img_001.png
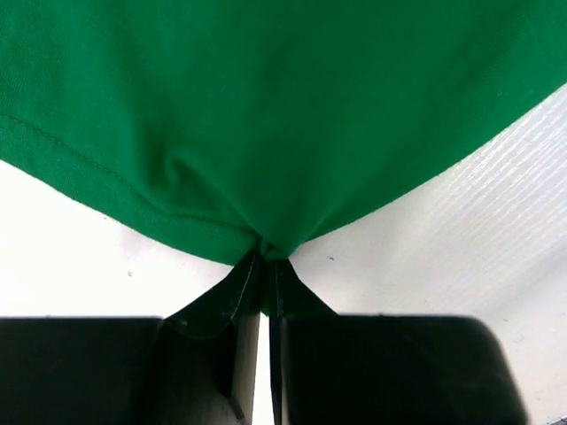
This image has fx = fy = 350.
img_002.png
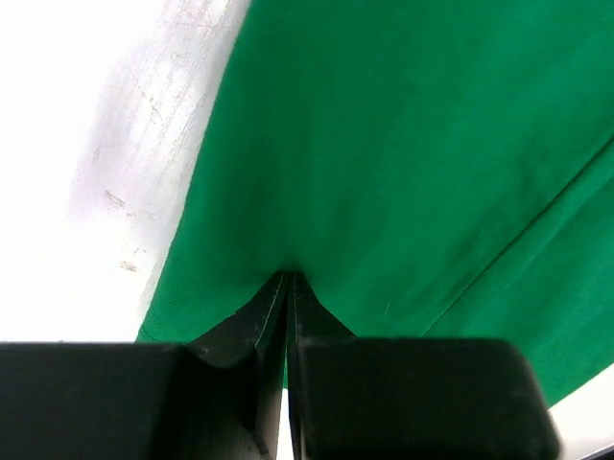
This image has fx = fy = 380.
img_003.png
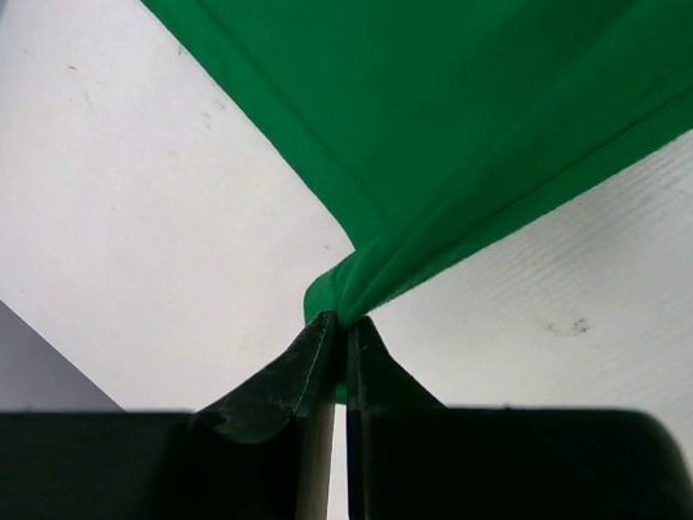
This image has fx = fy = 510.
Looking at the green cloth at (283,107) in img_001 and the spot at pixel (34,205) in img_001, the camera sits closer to the green cloth at (283,107) in img_001.
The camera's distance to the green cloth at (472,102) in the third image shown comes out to 193 millimetres.
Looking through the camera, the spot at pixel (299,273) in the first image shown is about 156 millimetres away.
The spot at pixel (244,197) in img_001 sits 128 millimetres from the camera.
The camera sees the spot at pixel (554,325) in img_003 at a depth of 220 millimetres.
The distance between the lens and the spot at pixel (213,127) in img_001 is 117 millimetres.
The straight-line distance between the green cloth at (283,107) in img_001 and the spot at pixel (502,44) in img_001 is 65 millimetres.
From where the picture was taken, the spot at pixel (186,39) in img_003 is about 219 millimetres away.
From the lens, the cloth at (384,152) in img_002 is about 120 millimetres away.
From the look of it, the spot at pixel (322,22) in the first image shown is 97 millimetres from the camera.
